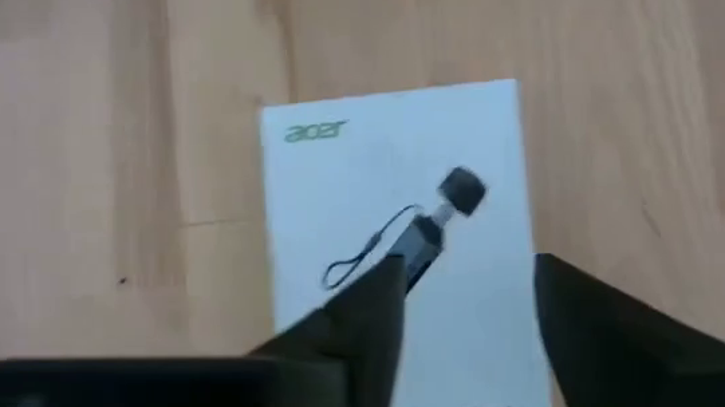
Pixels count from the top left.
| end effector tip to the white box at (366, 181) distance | 5.0 cm |
